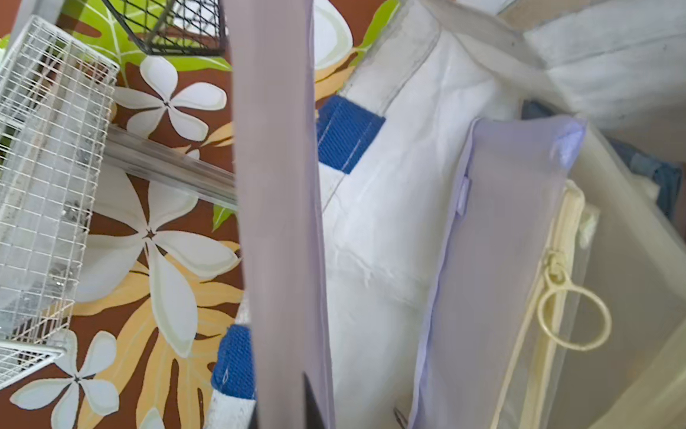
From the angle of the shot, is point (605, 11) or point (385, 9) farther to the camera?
point (385, 9)

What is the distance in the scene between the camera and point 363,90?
22.2 centimetres

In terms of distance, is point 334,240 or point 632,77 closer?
point 632,77

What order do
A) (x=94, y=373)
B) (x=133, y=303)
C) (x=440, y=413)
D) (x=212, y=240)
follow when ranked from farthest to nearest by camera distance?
1. (x=212, y=240)
2. (x=133, y=303)
3. (x=94, y=373)
4. (x=440, y=413)

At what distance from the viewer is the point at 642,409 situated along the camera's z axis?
14.8cm

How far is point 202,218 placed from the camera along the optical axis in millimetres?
575

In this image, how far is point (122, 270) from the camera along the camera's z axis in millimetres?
452

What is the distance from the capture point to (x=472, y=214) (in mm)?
228

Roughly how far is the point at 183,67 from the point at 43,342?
308 mm

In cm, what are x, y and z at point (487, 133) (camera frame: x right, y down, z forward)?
(7.7, -4.3, 22.7)

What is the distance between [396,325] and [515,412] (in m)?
0.12

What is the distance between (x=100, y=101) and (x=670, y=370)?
1.289 ft

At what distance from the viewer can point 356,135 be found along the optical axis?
0.23m

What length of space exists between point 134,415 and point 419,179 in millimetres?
369

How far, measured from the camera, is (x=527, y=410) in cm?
18.7

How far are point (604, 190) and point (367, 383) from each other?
197mm

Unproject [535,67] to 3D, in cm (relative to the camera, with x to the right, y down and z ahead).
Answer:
(7.7, -5.7, 17.0)

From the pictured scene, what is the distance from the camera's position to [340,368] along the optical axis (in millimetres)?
283

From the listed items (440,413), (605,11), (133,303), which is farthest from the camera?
(133,303)

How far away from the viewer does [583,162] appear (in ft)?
0.57

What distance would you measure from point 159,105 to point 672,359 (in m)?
0.50

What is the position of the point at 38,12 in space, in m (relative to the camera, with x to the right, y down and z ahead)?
(-0.274, -0.170, 0.306)

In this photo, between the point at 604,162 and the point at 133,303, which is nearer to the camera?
the point at 604,162
